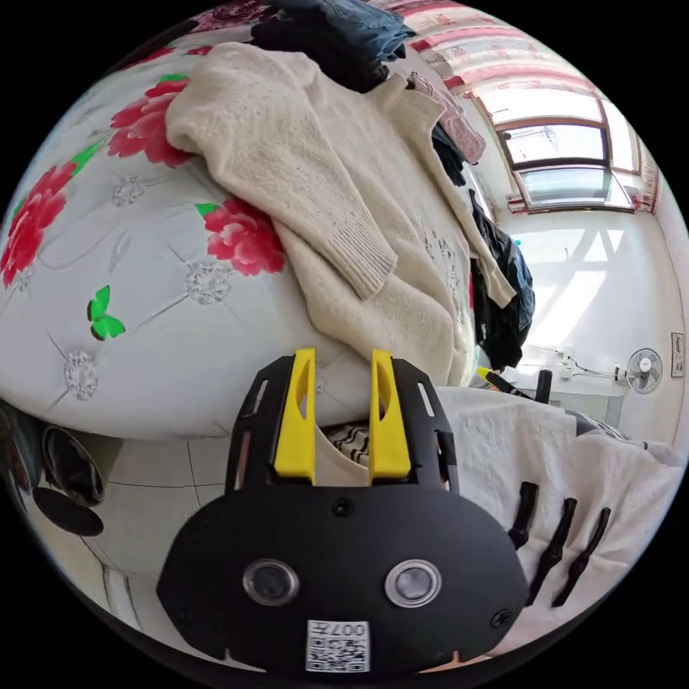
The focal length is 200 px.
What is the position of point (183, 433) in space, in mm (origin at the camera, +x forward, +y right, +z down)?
(126, -136, 70)

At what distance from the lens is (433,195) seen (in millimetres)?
390

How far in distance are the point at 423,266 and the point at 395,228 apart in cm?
7.2

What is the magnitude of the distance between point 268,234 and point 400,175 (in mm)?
328

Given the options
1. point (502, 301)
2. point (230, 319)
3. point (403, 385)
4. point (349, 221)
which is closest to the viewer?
point (403, 385)

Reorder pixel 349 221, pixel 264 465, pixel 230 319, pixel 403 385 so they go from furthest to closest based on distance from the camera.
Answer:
pixel 349 221
pixel 230 319
pixel 403 385
pixel 264 465

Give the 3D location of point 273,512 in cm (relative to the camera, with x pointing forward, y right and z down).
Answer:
(4.3, -2.0, 4.5)

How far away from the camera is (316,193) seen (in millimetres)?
165

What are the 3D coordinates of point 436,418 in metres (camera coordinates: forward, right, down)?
(0.079, 0.039, 0.029)

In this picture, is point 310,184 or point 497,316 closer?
point 310,184

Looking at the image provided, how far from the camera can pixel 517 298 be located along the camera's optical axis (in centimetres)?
75.5

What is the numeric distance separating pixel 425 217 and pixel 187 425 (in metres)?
0.515

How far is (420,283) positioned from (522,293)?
923mm

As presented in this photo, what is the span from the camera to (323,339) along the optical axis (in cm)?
19.4

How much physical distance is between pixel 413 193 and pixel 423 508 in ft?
1.578

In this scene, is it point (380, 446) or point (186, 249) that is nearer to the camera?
point (380, 446)

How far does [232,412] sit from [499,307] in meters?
1.010

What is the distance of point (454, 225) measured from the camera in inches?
18.28

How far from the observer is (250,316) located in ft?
0.503

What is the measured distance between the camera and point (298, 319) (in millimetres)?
182

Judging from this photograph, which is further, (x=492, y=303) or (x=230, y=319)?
(x=492, y=303)

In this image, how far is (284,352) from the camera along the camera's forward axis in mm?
170

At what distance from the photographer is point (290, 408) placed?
8.1 cm
